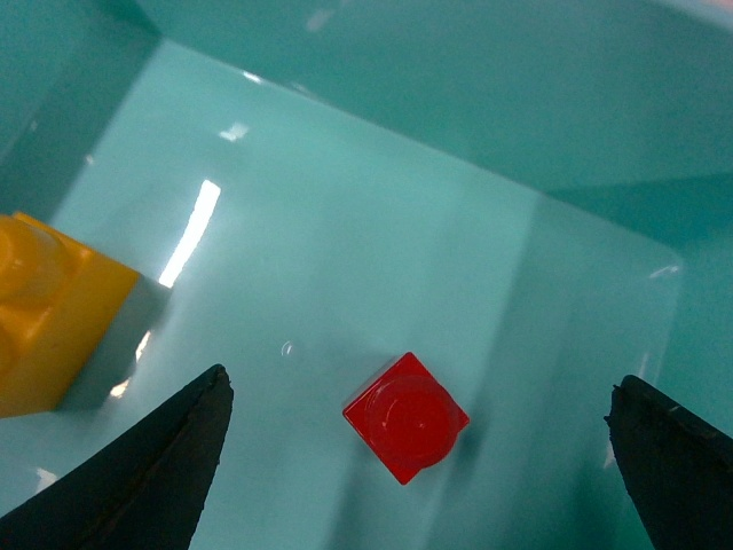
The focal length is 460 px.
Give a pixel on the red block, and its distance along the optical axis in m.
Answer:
(406,417), 0.130 m

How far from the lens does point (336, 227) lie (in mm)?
196

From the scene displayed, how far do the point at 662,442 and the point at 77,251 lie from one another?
16.8cm

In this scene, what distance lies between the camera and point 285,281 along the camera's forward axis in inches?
7.49

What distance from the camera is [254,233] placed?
0.19 metres

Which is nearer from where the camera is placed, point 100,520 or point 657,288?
point 100,520

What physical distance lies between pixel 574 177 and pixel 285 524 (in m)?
0.17

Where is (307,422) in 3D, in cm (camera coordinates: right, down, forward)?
(-2.6, 5.3, 18.1)

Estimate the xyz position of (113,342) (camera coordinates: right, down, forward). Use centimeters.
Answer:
(-10.1, 2.2, 18.0)

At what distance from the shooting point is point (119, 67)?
0.663 ft

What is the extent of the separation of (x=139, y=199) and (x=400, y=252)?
111 millimetres

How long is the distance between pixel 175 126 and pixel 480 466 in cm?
19.1

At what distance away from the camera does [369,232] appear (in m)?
0.20

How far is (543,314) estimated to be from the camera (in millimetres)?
195

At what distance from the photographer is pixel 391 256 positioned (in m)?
0.20

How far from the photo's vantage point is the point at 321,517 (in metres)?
0.17

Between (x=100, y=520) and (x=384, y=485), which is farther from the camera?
(x=384, y=485)
